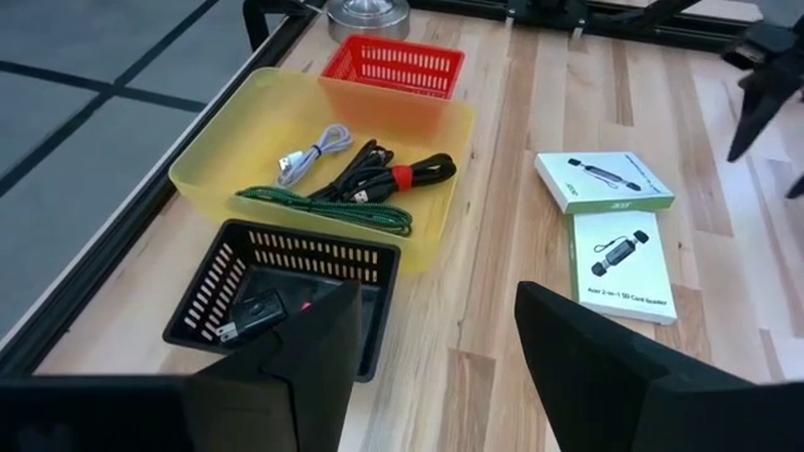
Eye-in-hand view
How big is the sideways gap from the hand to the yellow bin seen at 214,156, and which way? Left: 205 mm.
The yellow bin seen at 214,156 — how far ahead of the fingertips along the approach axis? 316 mm.
